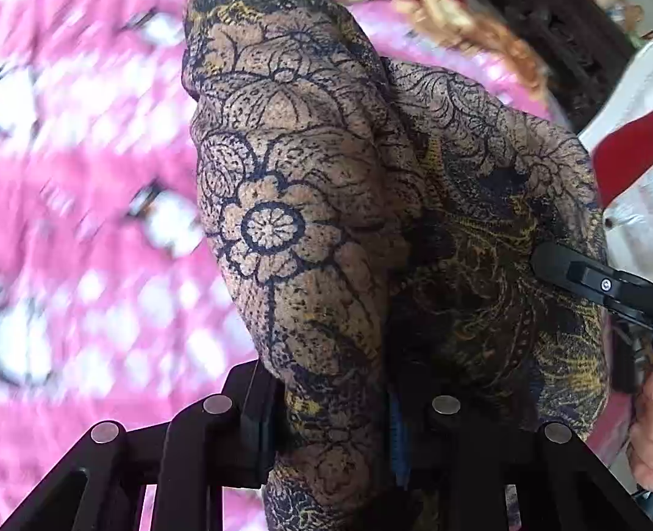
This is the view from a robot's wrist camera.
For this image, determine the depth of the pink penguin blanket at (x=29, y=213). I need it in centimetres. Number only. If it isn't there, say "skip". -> 16.1
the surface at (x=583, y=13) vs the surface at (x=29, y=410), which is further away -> surface at (x=583, y=13)
